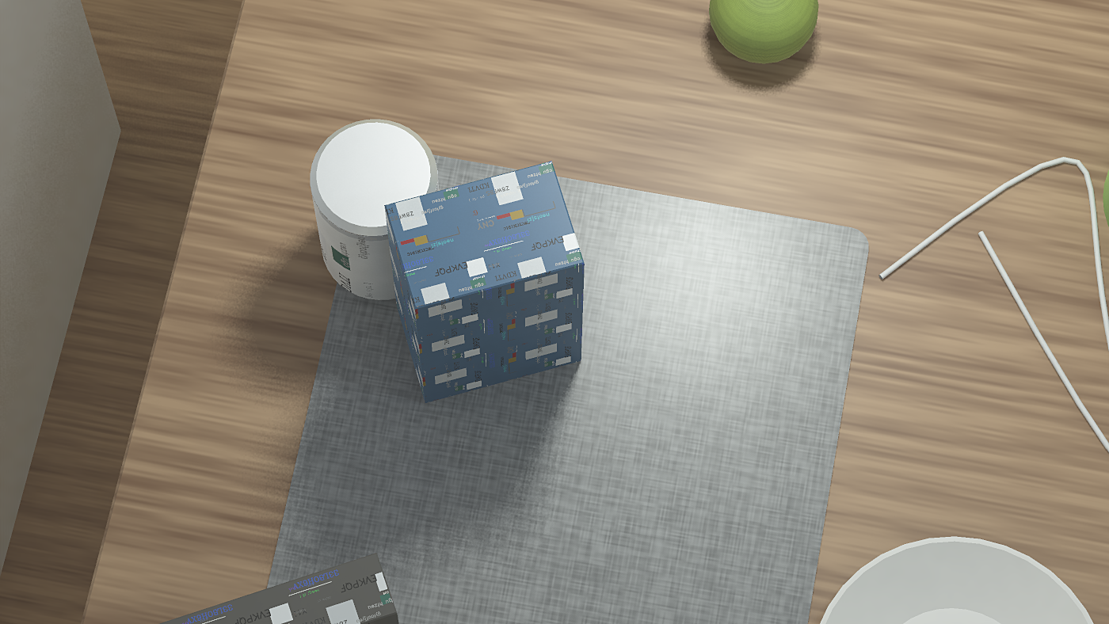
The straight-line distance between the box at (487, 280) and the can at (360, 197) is 0.11 metres.
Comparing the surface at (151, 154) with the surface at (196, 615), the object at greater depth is the surface at (151, 154).
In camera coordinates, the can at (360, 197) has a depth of 1.77 metres.
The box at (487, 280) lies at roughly 1.70 metres from the camera.
